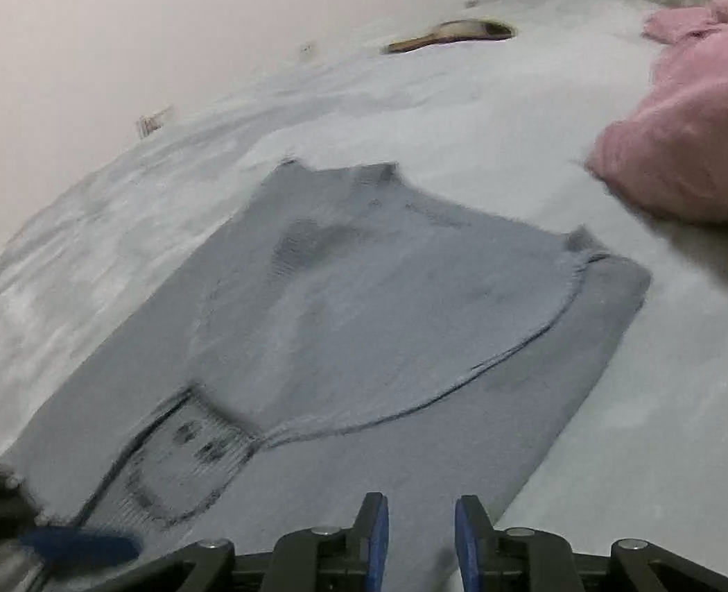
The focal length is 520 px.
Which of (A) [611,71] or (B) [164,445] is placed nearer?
(B) [164,445]

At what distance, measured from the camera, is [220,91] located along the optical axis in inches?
52.69

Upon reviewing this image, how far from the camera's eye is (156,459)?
0.247 metres

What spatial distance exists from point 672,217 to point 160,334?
0.374m

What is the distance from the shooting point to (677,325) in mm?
259

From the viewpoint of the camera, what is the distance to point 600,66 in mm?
642

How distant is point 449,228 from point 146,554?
25.9 cm

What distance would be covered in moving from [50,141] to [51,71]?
0.173m

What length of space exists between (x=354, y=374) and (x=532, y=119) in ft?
1.233

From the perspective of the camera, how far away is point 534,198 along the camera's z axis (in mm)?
380

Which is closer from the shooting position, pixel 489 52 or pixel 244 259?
pixel 244 259

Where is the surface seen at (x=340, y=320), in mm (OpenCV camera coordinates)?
(-13, 13, 282)

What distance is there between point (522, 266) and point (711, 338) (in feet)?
0.395

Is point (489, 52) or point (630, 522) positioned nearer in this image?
point (630, 522)

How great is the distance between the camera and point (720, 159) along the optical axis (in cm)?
27.3

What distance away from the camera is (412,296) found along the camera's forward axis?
287 mm

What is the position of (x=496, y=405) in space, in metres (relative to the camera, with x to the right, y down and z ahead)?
(0.061, 0.050, 0.230)

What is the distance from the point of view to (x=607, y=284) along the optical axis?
273 millimetres

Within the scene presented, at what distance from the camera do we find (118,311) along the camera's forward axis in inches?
13.89

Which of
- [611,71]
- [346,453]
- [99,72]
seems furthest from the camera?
[99,72]

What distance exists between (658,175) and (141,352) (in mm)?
375

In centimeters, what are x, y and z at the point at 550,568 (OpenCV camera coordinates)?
(3.1, 4.6, 7.5)

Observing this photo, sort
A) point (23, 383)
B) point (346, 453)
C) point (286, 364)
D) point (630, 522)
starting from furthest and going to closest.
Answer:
point (23, 383)
point (286, 364)
point (346, 453)
point (630, 522)
